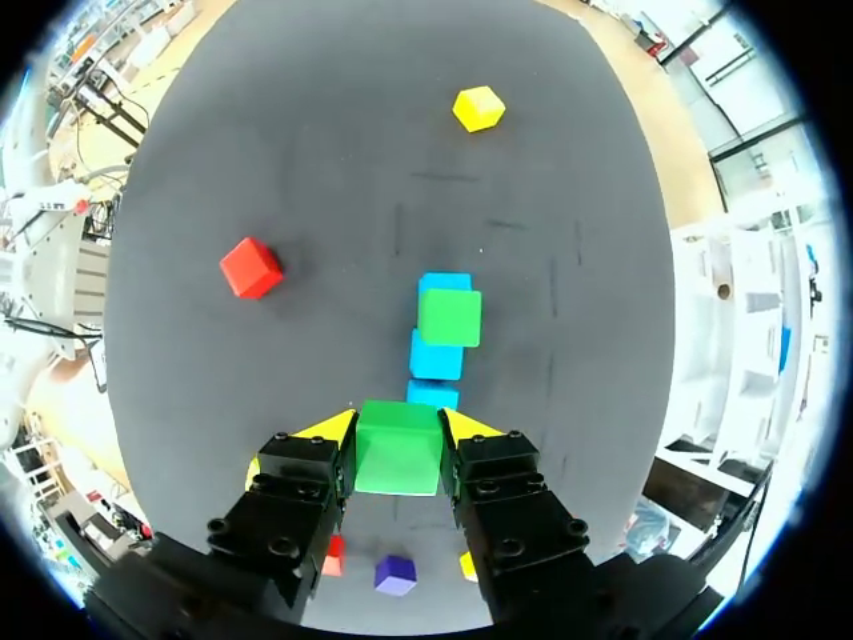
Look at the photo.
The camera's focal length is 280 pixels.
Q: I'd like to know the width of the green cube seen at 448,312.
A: 1.3 inches.
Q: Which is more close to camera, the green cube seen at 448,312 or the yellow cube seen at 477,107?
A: The green cube.
